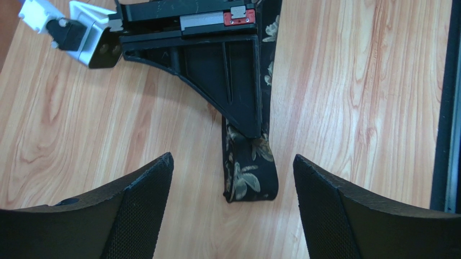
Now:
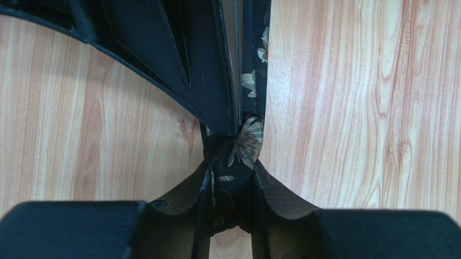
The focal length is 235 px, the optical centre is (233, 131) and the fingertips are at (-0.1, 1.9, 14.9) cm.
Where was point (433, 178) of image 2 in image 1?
[394, 158]
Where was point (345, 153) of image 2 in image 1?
[325, 132]
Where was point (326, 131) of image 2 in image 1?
[311, 115]
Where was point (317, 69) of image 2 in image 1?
[307, 71]
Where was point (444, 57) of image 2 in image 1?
[403, 68]
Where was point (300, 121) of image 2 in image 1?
[293, 106]
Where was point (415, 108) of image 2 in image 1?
[380, 104]
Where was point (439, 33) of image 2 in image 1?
[399, 51]
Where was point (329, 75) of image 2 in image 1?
[315, 75]
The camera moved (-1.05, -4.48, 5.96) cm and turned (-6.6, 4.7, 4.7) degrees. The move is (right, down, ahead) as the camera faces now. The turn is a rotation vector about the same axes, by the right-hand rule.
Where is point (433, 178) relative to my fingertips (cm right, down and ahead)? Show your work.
In image 1: (394, 158)
Lens distortion: small
With the camera's turn undone = (394, 158) rotated by (6.6, -4.7, -4.7) degrees = (367, 118)
Disparity in x = 367 - 433 = -66 px
Pixels from centre = 367 - 233 = 134 px
Depth = (focal length × move right - pixels from centre × move ahead) / disparity = (235 × (-1.05) - 134 × 5.96) / (-66) = (-246.75 - 798.64) / (-66) = -1045.39 / (-66) = 15.8 cm
Right of the camera ≈ 13.7 cm
Down from the camera ≈ 3.2 cm
From the fingertips = (right, down, depth) - fingertips = (13.7, 3.2, 15.8) - (-0.1, 1.9, 14.9) = (13.8, 1.3, 0.9) cm
Would closing now pinch that exact spot? no
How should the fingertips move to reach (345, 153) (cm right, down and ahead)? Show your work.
In image 1: (325, 132)
Lens distortion: small
With the camera's turn undone = (325, 132) rotated by (6.6, -4.7, -4.7) degrees = (303, 99)
Disparity in y = 99 - 153 = -54 px
Pixels from centre = 99 - 131 = -32 px
Depth = (focal length × move down - pixels from centre × move ahead) / disparity = (235 × (-4.48) - (-32) × 5.96) / (-54) = (-1052.8 - (-190.72)) / (-54) = -862.08 / (-54) = 16.0 cm
Right of the camera = (x - centre x) × depth / focal length = (345 - 233) × 16.0 / 235 = 7.6 cm
Down from the camera = (y - centre y) × depth / focal length = (153 - 131) × 16.0 / 235 = 1.5 cm
From the fingertips = (right, down, depth) - fingertips = (7.6, 1.5, 16.0) - (-0.1, 1.9, 14.9) = (7.7, -0.4, 1.1) cm
Would closing now pinch that exact spot? no
